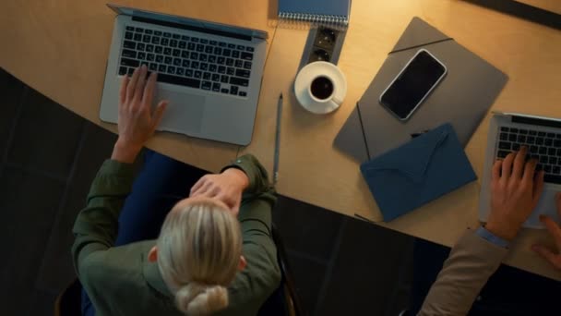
what's the real distance pixel 493,7 to the laptop keyboard at pixel 188,60
A) 0.93m
B) 0.62m
C) 0.28m
D) 0.42m
B
If I'm looking through this camera, how far away is the black smartphone?
A) 3.26m
B) 1.58m
B
Between the blue fabric pouch at pixel 418,172 and the gray folder at pixel 436,108, what's the distance?
A) 0.13m
B) 0.24m
A
Work out how far the black smartphone at pixel 412,84 is from the silver laptop at pixel 190,71.
A) 0.28m
B) 0.45m
B
What's the camera's distance to the silver laptop at pixel 190,71?
A) 3.23m
B) 4.61m
C) 2.26m
D) 1.58m
D
Estimate how far from the lens the gray folder is.
A) 0.98m
B) 1.59m
B
Checking: how far is pixel 62,79 from my camera right now?
A) 1.60m
B) 3.20m
C) 6.40m
D) 0.80m
A
